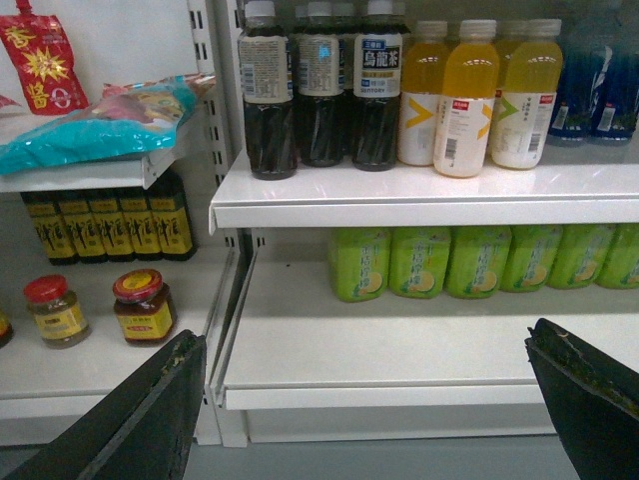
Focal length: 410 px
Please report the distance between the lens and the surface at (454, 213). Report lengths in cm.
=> 49 centimetres
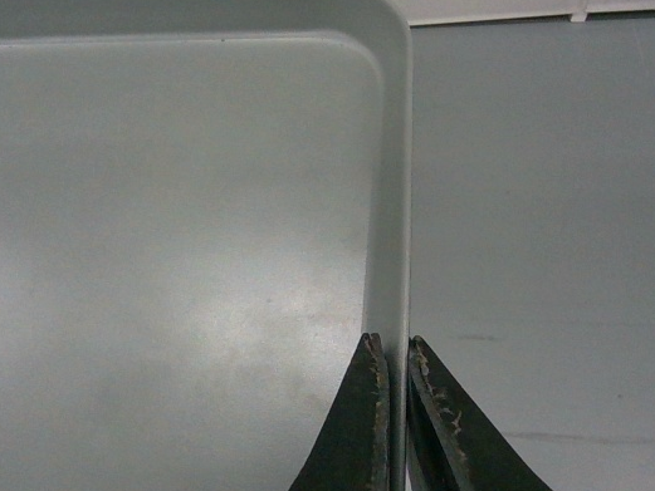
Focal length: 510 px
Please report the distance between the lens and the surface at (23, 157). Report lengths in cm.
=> 14 centimetres
